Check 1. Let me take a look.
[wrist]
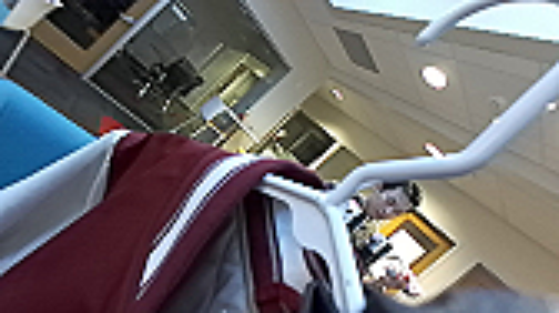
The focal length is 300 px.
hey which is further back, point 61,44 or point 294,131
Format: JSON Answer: {"answer": "point 294,131"}
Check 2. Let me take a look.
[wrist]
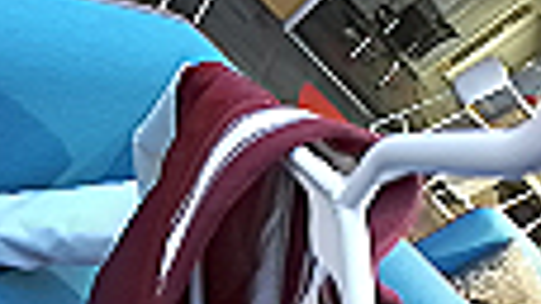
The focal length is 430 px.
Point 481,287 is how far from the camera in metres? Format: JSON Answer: {"answer_m": 1.44}
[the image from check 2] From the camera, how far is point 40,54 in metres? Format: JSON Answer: {"answer_m": 0.48}
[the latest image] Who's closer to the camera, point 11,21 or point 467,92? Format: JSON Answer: {"answer": "point 11,21"}
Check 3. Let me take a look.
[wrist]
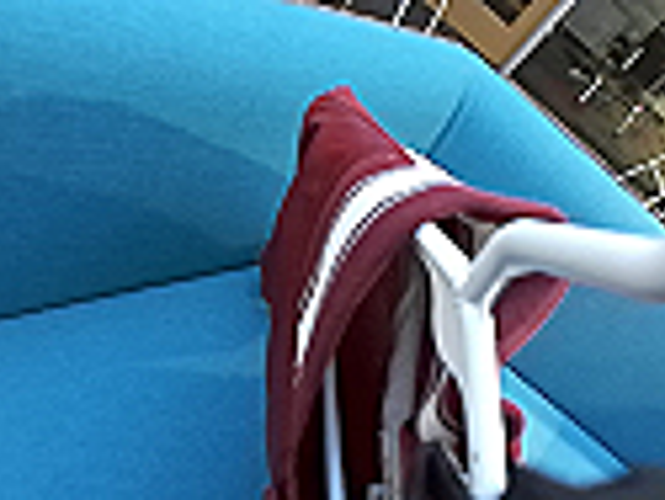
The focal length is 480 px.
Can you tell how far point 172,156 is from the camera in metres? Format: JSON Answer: {"answer_m": 0.48}
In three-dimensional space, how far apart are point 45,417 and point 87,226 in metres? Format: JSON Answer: {"answer_m": 0.19}
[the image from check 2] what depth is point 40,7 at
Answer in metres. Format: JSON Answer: {"answer_m": 0.46}
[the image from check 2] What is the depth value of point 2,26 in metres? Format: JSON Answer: {"answer_m": 0.43}
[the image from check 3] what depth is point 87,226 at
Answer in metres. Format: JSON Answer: {"answer_m": 0.48}
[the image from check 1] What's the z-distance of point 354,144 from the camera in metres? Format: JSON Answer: {"answer_m": 4.34}
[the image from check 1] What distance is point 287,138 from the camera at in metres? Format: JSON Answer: {"answer_m": 4.35}
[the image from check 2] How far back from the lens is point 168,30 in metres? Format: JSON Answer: {"answer_m": 0.63}
